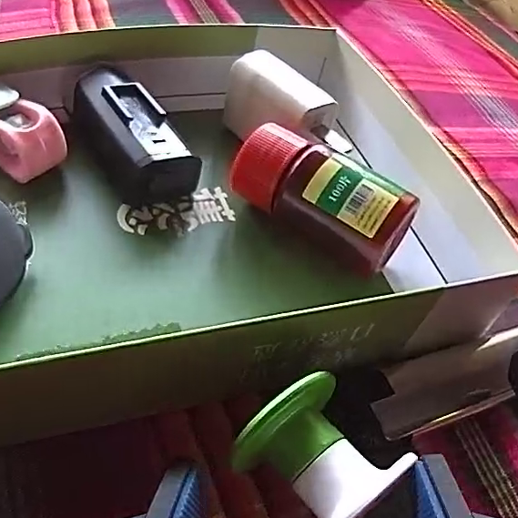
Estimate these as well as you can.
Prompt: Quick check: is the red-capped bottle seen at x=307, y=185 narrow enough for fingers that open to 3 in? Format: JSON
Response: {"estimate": true}

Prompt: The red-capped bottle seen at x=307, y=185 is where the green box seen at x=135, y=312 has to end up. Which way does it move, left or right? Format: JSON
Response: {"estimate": "right"}

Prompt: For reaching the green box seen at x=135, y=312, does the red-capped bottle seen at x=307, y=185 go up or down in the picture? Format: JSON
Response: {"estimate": "down"}

